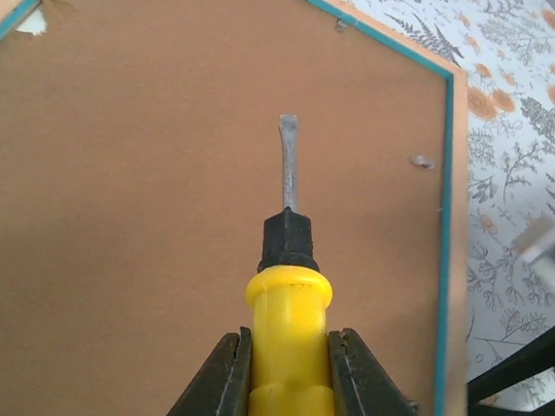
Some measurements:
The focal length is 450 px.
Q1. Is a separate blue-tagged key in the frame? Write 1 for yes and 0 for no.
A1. 0

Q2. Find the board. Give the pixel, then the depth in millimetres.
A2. x=152, y=185, 247 millimeters

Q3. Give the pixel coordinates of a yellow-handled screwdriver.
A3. x=287, y=324

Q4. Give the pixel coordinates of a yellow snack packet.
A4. not in frame

